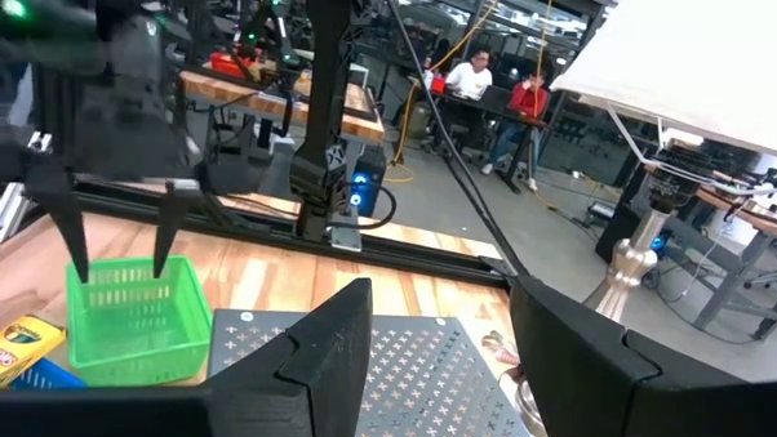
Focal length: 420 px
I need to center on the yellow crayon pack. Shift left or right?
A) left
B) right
A) left
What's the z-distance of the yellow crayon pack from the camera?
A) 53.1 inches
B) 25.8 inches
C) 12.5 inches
C) 12.5 inches
